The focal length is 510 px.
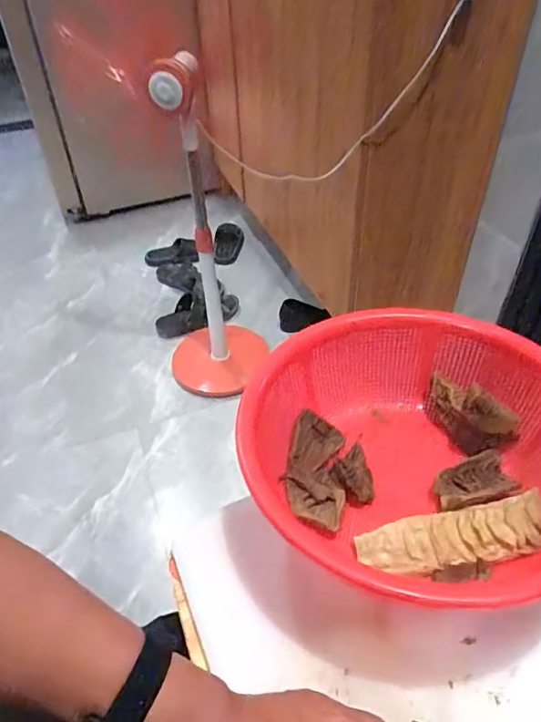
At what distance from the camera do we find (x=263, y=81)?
852 millimetres

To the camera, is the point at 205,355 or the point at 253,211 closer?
the point at 205,355

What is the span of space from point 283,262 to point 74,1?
1151mm

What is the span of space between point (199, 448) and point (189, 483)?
0.298 feet

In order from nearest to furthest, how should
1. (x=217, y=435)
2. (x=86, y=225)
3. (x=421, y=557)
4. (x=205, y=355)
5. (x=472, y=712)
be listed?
(x=472, y=712) → (x=421, y=557) → (x=217, y=435) → (x=205, y=355) → (x=86, y=225)

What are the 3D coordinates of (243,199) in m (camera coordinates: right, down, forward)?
(-0.101, -0.609, 1.915)

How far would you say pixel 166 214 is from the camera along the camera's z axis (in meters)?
2.10

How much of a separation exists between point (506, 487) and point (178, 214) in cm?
182.8

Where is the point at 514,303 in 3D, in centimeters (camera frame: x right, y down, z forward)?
(65.9, -15.7, 137.6)

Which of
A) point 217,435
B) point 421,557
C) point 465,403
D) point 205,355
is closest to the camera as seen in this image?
point 421,557

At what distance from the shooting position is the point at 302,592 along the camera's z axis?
0.48 meters

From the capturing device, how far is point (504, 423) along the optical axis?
0.52m

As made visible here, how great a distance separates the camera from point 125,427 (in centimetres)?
134.5

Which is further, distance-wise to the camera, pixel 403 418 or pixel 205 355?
pixel 205 355

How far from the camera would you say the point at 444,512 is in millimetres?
483

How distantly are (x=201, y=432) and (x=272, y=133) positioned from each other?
0.72 m

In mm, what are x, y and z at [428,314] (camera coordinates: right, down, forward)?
(175, -52, 563)

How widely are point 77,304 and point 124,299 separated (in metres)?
0.17

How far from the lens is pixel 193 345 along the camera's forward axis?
1568mm

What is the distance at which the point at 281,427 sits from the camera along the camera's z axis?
1.826 ft

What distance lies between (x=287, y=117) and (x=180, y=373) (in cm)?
89.8

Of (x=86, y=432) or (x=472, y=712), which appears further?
(x=86, y=432)

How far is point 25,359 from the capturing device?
1.56 meters
